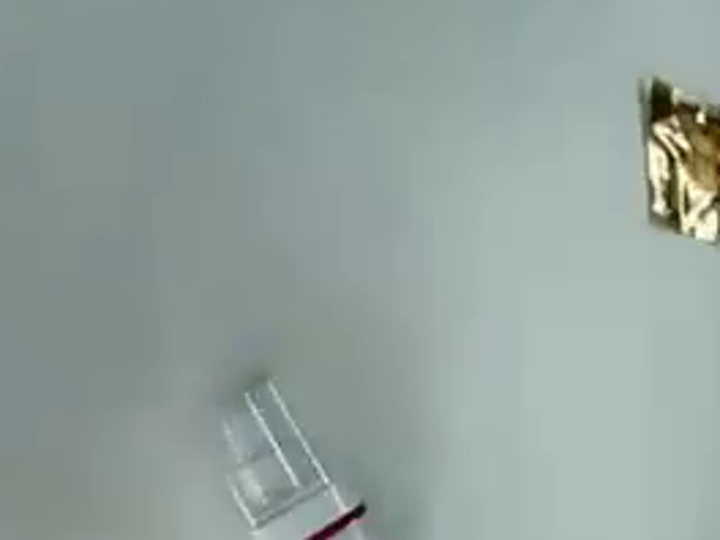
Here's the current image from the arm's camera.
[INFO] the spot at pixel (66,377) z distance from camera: 15.1 centimeters.
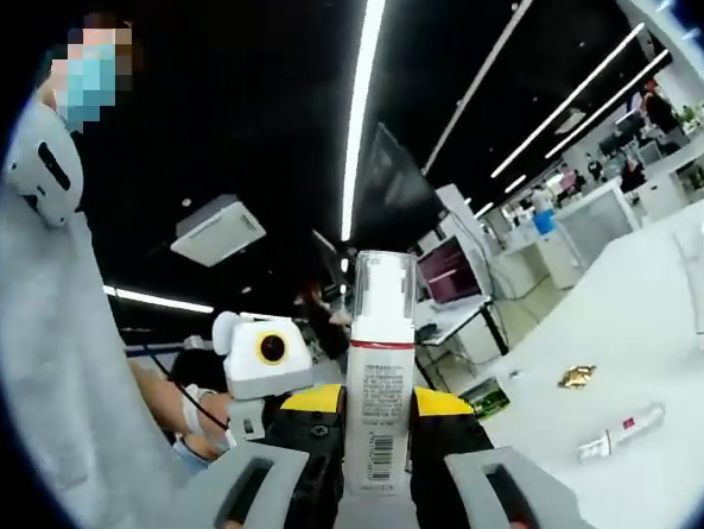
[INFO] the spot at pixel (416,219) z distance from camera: 80.3 centimeters.
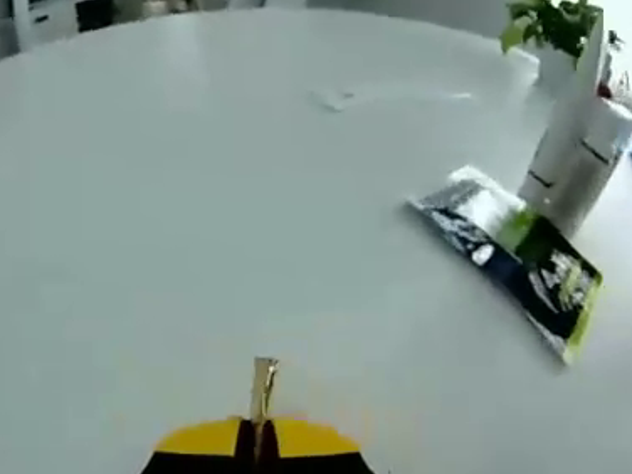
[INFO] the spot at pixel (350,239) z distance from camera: 20.9 centimeters.
